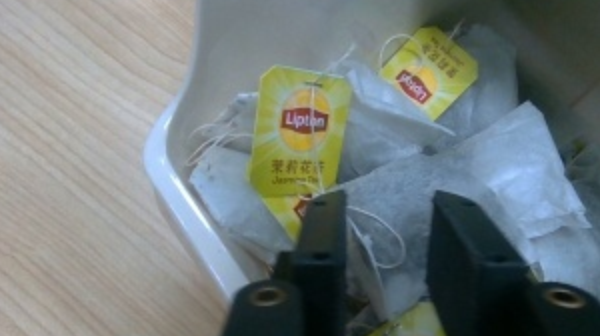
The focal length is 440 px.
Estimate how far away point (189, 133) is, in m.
0.111
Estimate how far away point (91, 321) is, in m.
0.139
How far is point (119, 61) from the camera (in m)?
0.199
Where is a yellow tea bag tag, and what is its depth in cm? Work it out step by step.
Position in the image: (433, 71)
Opposite edges: (403, 46), (459, 95)
Size in the image = sqrt((459 - 403)**2 + (95 - 46)**2) = 74 px
True size ~ 2.6 cm
Depth = focal length * true size / size in the image = 440 * 2.6 / 74 = 15.5 cm
